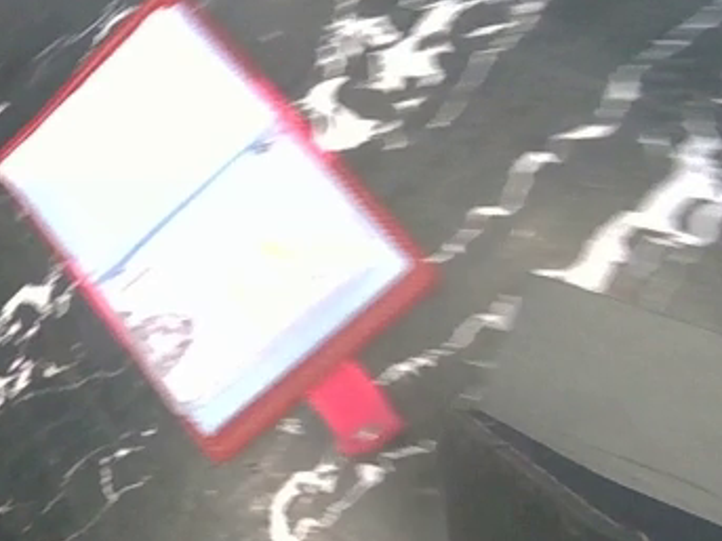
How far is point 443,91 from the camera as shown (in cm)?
33.5

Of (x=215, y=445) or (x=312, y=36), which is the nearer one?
(x=215, y=445)

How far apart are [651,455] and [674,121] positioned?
0.364 ft

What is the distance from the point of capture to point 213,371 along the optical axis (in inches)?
12.68

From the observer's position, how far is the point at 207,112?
0.340m

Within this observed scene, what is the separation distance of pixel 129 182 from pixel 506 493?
25.2 cm

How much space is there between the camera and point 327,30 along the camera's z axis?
1.138 ft

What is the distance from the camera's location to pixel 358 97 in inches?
13.39

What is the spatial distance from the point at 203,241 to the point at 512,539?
230mm

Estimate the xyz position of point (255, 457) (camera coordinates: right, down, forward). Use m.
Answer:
(-0.038, 0.067, 0.324)

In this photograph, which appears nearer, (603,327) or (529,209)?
(603,327)

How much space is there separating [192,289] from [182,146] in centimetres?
5.5

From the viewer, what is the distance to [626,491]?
0.110m

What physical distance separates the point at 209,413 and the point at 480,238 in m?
0.112

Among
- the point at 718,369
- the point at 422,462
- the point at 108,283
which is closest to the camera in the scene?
the point at 718,369

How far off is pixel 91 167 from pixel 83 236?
2.8cm

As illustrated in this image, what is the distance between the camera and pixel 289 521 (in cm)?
31.8

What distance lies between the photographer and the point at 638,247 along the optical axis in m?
0.315

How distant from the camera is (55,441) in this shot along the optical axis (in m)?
0.339

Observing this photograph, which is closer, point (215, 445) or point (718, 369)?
point (718, 369)

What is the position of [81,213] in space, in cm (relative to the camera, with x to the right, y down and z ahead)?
(-10.8, -2.2, 34.2)

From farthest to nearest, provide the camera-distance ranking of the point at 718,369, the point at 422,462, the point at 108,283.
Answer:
the point at 108,283, the point at 422,462, the point at 718,369

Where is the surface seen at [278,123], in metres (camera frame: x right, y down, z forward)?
(-0.031, -0.053, 0.335)
